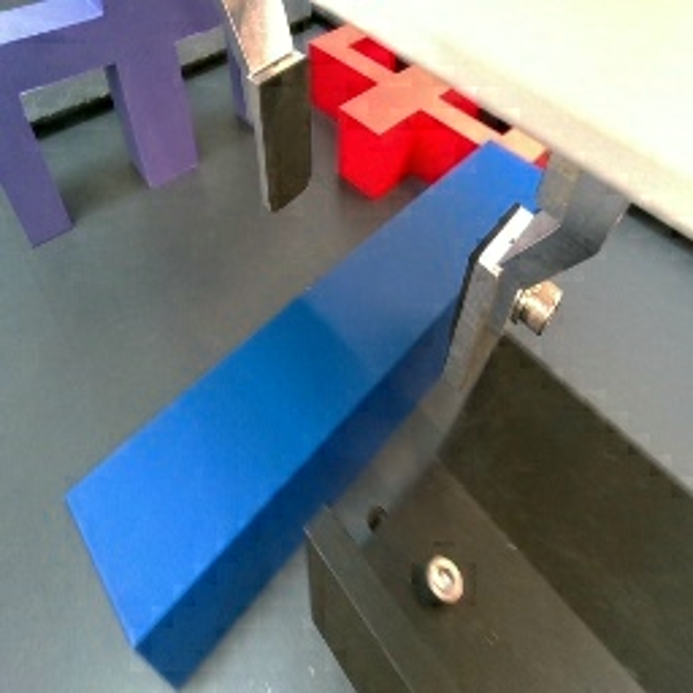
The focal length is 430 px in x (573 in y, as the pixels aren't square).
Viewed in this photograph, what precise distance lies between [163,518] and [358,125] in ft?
0.578

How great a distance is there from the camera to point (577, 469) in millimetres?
123

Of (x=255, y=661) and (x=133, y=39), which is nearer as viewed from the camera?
(x=255, y=661)

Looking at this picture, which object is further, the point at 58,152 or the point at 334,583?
the point at 58,152

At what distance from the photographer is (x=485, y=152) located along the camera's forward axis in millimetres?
193

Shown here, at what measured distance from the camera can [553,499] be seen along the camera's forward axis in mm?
126

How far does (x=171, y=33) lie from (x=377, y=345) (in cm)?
16.9

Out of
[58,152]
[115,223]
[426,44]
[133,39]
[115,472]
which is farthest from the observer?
[58,152]

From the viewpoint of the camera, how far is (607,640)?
11.8cm

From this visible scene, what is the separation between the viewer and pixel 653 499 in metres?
0.113

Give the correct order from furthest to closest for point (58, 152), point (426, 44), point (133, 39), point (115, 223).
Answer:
1. point (58, 152)
2. point (115, 223)
3. point (133, 39)
4. point (426, 44)

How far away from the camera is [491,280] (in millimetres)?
115

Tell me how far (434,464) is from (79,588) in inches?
4.60

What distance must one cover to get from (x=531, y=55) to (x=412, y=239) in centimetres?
9.8

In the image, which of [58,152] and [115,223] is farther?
[58,152]

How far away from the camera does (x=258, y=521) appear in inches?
4.22

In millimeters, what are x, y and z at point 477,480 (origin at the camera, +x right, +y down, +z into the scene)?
(46, 32, 139)

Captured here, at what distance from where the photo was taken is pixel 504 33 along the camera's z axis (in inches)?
2.51

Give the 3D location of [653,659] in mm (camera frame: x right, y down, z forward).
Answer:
(84, 62, 112)

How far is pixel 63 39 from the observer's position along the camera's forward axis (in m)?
0.181

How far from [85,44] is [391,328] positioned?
0.170 meters

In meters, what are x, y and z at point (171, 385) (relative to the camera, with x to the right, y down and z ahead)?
(-0.066, 0.011, 0.169)

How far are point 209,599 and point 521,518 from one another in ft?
0.305
